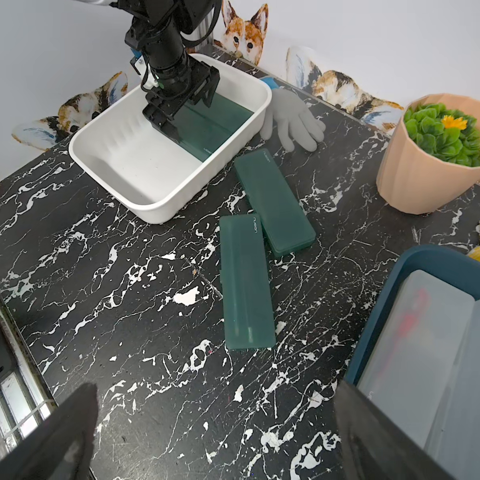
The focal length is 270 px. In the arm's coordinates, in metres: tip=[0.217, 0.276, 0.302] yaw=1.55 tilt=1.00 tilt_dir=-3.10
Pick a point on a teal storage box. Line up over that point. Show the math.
Teal storage box: at (250, 327)
Going straight down, the gripper lands at: (237, 408)
Gap right in the image: about 0.020 m
Gap up in the image: about 0.088 m
Image right, in the arm's axes = (cos(yaw), sin(yaw)) = (cos(1.55), sin(1.55)) = (0.021, 1.000)
Image up, in the arm's axes = (-sin(yaw), cos(yaw)) = (-1.000, 0.021)
Move = gap right * image right + gap up * image up = 0.020 * (0.021, 1.000) + 0.088 * (-1.000, 0.021) = (-0.088, 0.022) m
Target = tip + move = (0.217, 0.276) + (-0.088, 0.022) = (0.129, 0.298) m
Distance to move = sqrt((-0.088)^2 + 0.022^2) = 0.091 m
Lined up before the move (within 0.02 m)? 0.091 >= 0.02, so no
